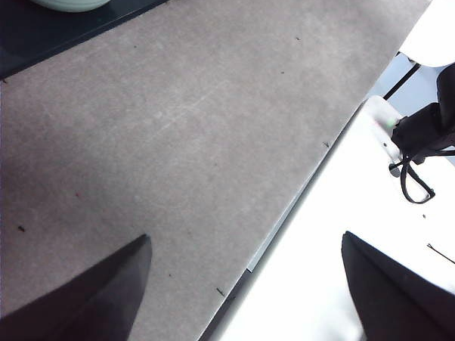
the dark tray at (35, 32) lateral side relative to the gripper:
left
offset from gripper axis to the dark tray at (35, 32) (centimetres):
left 18.6; up 7.0
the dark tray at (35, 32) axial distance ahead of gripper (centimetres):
21.5
